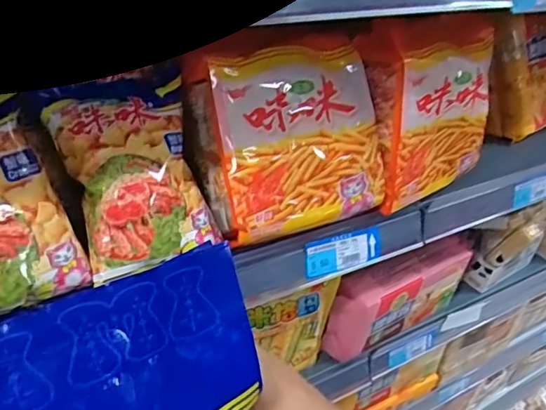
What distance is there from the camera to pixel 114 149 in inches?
16.77

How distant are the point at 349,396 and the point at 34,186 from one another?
62.6 centimetres

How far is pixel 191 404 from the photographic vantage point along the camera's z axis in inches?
10.17

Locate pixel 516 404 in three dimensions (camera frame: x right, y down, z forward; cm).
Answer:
(68.8, 56.2, 149.0)

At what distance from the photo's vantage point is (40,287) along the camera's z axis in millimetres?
403

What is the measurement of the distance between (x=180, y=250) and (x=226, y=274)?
0.671ft

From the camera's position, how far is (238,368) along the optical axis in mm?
266

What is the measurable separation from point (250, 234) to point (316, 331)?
0.929 feet

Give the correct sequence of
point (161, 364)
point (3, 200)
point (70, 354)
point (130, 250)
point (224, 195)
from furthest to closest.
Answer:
point (224, 195), point (130, 250), point (3, 200), point (161, 364), point (70, 354)

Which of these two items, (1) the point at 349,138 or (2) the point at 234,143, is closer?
(2) the point at 234,143

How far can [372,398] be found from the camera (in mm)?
912

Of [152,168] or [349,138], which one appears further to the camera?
[349,138]

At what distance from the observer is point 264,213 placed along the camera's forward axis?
19.28 inches

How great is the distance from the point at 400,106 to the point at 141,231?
28.1 cm

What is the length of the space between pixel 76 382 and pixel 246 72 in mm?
324

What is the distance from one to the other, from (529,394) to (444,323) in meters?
0.84

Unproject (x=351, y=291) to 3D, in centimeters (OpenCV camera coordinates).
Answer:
(10.6, 11.7, 71.2)

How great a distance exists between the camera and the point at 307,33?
52.4cm

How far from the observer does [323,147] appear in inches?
20.30

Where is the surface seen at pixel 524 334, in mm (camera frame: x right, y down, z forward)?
(578, 298, 1213)

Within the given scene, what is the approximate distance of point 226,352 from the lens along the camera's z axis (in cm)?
26.1

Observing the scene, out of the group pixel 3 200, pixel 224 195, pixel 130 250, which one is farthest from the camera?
pixel 224 195

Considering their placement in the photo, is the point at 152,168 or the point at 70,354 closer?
the point at 70,354
